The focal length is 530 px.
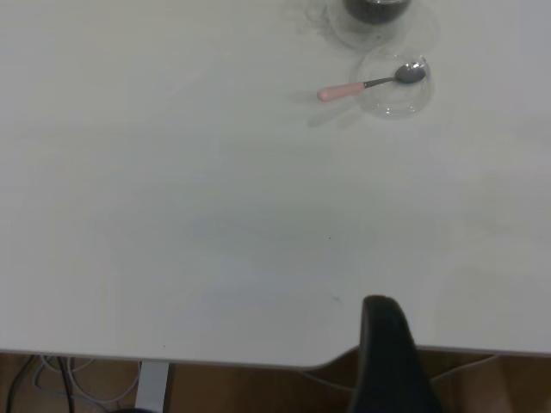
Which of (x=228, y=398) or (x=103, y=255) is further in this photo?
(x=228, y=398)

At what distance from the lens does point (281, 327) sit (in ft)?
1.502

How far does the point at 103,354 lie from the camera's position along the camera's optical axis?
44.3cm

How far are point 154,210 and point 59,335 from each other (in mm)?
134

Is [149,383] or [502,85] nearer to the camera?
[502,85]

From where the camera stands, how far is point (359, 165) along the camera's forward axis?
1.724ft

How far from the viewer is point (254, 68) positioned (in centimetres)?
56.9

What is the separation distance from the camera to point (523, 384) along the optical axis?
1.285 meters

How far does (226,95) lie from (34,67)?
201mm

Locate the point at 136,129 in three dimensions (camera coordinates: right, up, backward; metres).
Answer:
(-0.145, 0.083, -0.530)

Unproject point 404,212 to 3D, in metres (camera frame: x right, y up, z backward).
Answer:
(0.118, 0.000, -0.506)

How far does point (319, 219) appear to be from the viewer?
500 mm

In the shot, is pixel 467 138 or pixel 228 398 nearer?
pixel 467 138

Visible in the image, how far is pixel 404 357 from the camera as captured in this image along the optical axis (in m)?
0.096

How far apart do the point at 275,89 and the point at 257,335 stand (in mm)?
260

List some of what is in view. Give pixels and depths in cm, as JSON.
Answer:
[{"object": "pink spoon", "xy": [353, 89], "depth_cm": 55.3}, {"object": "cup lid", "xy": [395, 86], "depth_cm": 56.3}]

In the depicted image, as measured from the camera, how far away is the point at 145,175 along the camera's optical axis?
0.510 m

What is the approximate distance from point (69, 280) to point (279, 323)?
0.188 m
